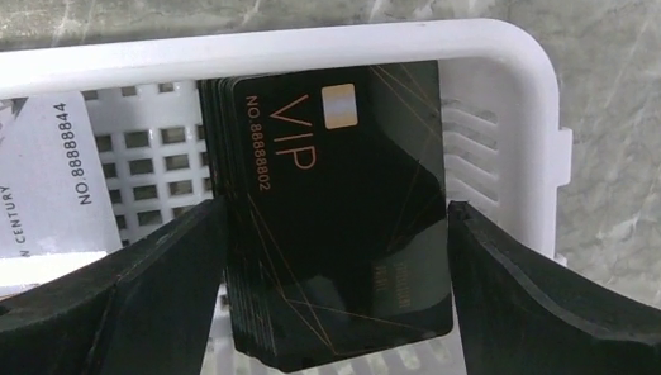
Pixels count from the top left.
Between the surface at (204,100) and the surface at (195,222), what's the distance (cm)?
3.3 cm
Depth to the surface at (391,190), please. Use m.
0.148 m
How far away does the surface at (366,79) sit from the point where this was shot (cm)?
13.6 cm
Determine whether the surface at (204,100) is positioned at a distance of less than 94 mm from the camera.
no
